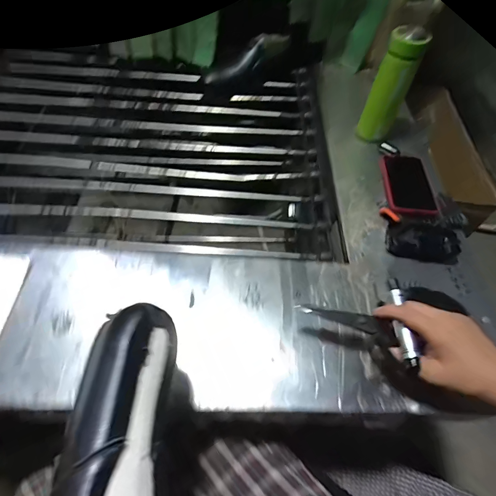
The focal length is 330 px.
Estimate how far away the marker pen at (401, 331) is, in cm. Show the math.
Opposite edges: (391, 279), (416, 368)
Real span across the view: about 11.1 cm
Span in pixels = sqrt((416 - 391)^2 + (368 - 279)^2) = 92 px
Distance = focal length * real span / span in pixels = 330 * 11.1 / 92 = 39.8 cm
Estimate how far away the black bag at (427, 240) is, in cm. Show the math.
Opposite edges: (385, 237), (460, 247)
Real span across the view: about 12.2 cm
Span in pixels = sqrt((460 - 385)^2 + (247 - 237)^2) = 76 px
Distance = focal length * real span / span in pixels = 330 * 12.2 / 76 = 53.0 cm
